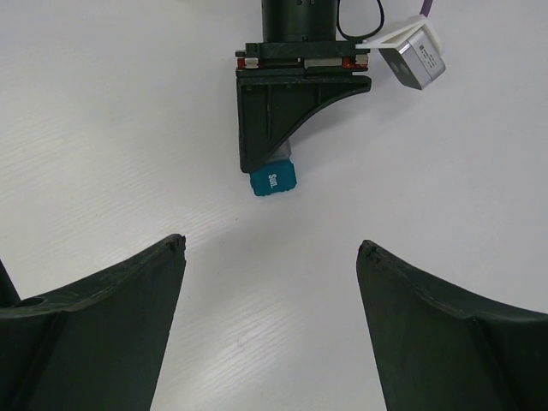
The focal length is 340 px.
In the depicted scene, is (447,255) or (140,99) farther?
(447,255)

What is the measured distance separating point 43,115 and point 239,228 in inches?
7.99

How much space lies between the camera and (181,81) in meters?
0.321

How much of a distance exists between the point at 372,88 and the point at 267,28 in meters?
0.154

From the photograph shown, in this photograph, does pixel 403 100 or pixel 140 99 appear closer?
pixel 140 99

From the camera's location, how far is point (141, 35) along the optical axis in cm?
31.9

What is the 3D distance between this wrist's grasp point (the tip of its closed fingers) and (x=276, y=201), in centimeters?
17.6

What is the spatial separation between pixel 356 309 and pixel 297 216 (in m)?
0.107

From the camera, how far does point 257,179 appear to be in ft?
0.984

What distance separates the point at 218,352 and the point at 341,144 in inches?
9.08

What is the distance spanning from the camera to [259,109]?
0.253m

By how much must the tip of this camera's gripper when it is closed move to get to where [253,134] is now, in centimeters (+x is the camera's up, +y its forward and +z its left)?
(7.4, 11.4, 1.4)

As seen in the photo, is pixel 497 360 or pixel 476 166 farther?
pixel 476 166

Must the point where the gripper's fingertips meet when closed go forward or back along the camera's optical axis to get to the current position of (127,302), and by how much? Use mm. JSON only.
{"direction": "back", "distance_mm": 55}

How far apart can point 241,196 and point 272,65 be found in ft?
0.414

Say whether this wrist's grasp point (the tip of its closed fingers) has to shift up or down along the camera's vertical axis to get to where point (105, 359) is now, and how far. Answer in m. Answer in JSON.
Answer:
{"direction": "down", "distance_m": 0.021}

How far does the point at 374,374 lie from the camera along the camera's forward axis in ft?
1.053

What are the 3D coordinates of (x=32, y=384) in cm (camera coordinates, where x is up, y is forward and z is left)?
(-3.4, 6.3, 4.6)

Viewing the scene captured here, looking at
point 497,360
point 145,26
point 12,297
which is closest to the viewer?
point 497,360

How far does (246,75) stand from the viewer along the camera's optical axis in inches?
9.30

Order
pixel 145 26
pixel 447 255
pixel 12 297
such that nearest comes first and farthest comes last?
pixel 12 297, pixel 145 26, pixel 447 255

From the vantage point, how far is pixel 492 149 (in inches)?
14.51

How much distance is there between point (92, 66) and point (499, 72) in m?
0.434

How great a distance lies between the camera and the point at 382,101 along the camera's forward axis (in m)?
0.352

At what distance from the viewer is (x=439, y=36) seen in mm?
372

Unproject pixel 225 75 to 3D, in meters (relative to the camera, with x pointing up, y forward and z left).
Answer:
(0.127, 0.328, 0.049)

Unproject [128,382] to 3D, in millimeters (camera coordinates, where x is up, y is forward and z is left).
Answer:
(-51, 96, 42)
